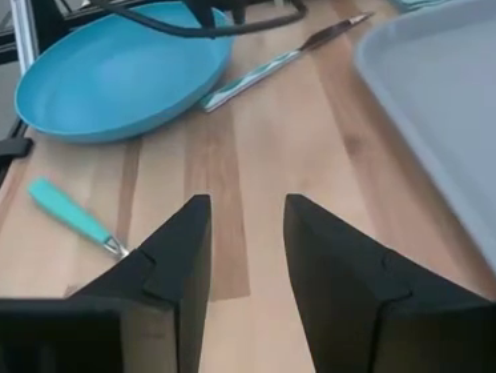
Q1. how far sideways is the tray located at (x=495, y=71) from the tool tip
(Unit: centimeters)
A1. right 23.8 cm

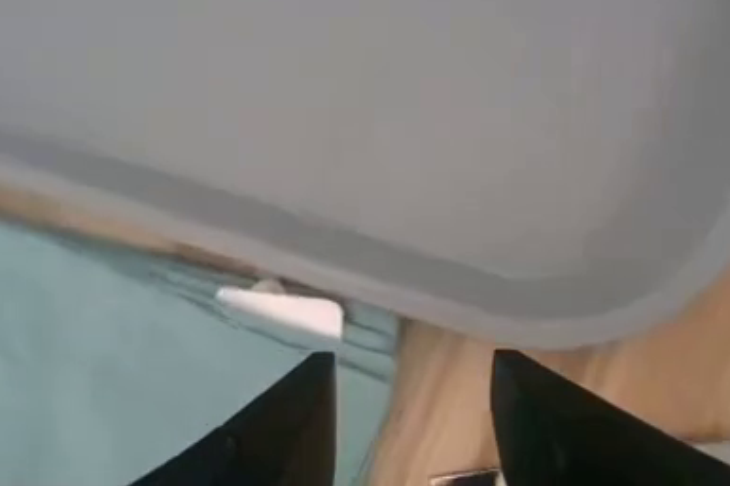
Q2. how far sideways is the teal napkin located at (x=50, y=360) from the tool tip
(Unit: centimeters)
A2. left 13.5 cm

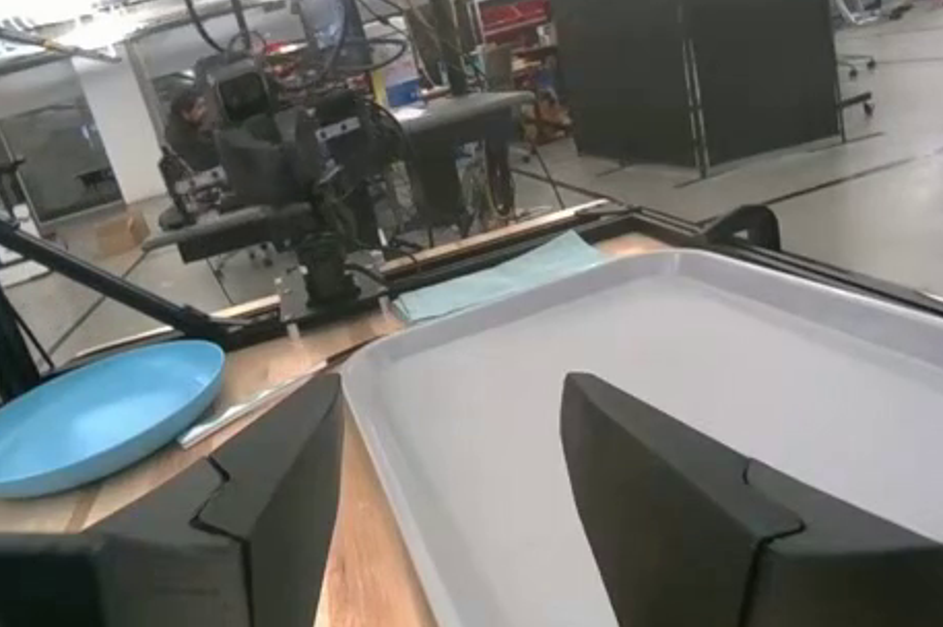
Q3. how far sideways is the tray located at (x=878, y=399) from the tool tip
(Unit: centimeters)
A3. right 28.1 cm

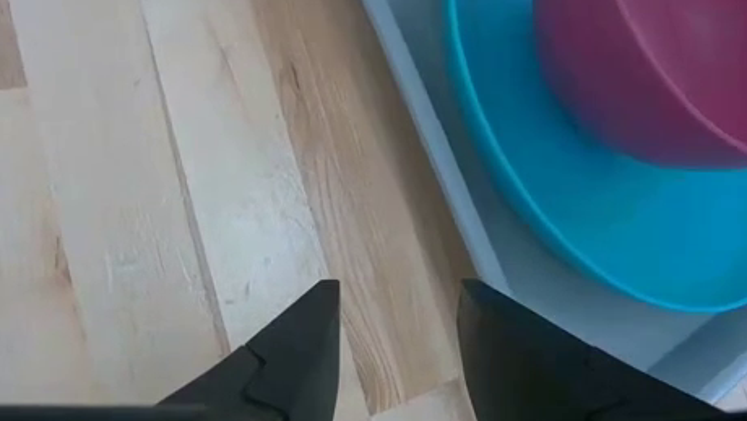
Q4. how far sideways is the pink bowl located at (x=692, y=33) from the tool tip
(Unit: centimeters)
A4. right 17.1 cm

